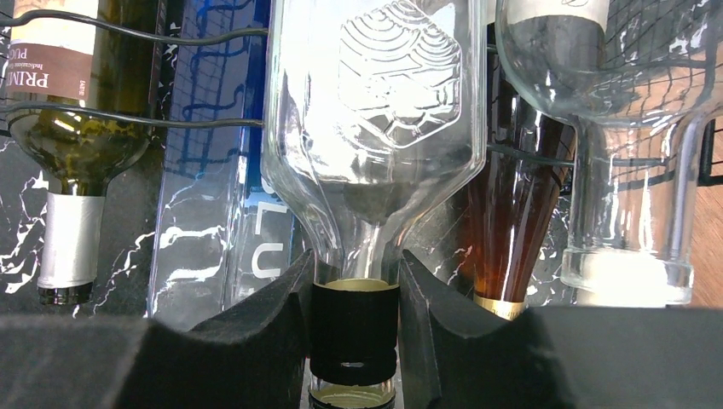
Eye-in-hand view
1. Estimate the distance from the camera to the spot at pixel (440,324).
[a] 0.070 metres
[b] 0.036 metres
[a] 0.070 metres
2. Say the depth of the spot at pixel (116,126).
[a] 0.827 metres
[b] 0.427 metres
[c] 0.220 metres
[c] 0.220 metres
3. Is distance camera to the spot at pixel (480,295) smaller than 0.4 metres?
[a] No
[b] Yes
[b] Yes
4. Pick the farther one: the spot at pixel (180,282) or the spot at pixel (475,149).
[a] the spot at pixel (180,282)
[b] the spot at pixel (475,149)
[a] the spot at pixel (180,282)
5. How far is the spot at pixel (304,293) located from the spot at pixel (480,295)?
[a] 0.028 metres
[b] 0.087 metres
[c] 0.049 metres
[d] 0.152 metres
[d] 0.152 metres
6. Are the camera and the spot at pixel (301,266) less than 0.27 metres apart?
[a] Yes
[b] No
[a] Yes
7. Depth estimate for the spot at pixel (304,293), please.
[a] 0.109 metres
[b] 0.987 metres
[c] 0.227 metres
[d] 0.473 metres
[a] 0.109 metres
